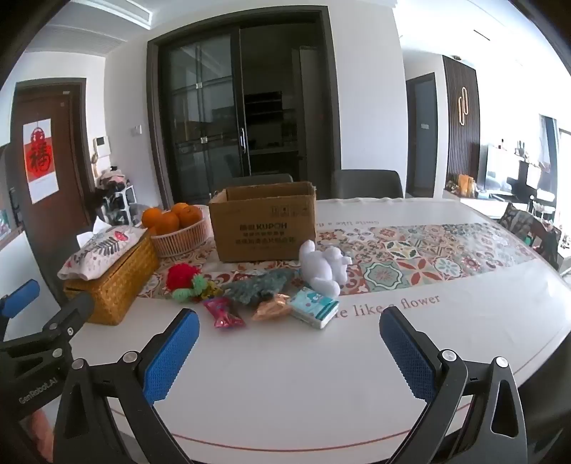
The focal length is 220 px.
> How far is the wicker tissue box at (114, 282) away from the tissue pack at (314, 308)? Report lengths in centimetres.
Approximately 39.5 centimetres.
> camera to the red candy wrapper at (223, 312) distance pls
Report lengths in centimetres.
Approximately 33.7 centimetres.
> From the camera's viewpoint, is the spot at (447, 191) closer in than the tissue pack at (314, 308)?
No.
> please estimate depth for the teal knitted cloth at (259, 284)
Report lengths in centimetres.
Approximately 37.2 centimetres.
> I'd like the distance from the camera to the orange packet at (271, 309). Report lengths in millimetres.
Approximately 330 millimetres.
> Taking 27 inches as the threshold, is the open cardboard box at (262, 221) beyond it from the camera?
No.
